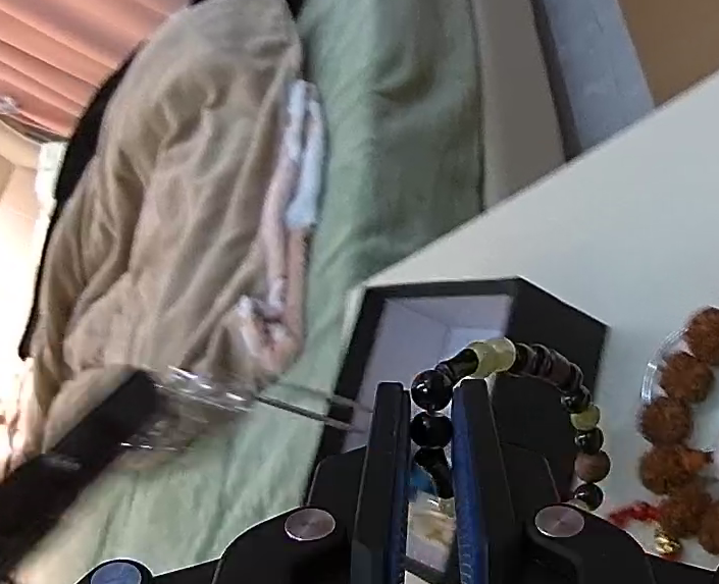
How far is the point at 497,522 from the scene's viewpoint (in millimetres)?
82

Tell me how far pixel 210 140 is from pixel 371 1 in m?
0.249

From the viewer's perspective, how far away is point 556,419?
124mm

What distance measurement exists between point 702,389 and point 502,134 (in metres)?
0.559

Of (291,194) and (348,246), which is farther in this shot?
(291,194)

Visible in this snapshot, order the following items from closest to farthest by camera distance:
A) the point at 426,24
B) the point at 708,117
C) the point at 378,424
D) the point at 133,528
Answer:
the point at 378,424 → the point at 708,117 → the point at 133,528 → the point at 426,24

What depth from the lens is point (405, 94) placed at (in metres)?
0.625

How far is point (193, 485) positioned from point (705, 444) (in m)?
0.456

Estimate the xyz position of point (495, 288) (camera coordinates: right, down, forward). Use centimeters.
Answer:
(5.1, -0.1, 23.4)

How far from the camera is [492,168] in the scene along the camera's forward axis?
25.89 inches

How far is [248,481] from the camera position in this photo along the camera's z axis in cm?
46.1

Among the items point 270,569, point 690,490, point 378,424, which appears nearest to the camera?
point 270,569

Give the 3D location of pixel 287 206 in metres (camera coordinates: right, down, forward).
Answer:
(-0.065, -0.076, 0.559)

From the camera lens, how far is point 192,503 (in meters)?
0.526

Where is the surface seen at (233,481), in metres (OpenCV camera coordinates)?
(-0.104, 0.153, 0.486)

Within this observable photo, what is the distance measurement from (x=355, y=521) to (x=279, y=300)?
0.425 m

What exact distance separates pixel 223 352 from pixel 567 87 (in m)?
0.797

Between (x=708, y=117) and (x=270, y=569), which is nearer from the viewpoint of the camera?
(x=270, y=569)

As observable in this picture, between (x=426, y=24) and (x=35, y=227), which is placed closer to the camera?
(x=426, y=24)

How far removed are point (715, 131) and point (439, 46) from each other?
21.37 inches

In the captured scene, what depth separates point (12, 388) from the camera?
4.775 feet

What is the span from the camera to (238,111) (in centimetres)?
67.1

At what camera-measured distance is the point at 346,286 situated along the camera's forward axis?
470 millimetres
